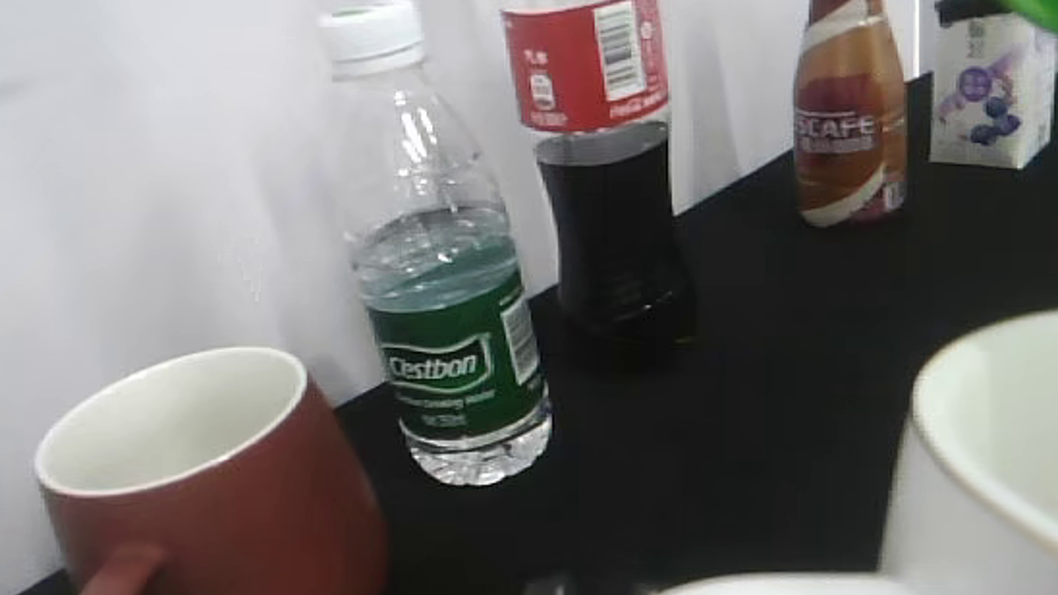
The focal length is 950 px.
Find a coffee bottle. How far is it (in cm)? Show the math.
Pixel: (852, 82)
Opposite edges: (794, 95), (904, 95)
Size in the image = 904 − 794 = 110 px
Physical size ≈ 5.2 cm
Depth = focal length × physical size ÷ size in the image = 950 × 5.2 ÷ 110 = 44.9 cm
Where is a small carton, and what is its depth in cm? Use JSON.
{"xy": [989, 134], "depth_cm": 52.7}
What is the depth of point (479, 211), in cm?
30.6
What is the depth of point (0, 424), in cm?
34.8
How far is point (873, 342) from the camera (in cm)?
38.6
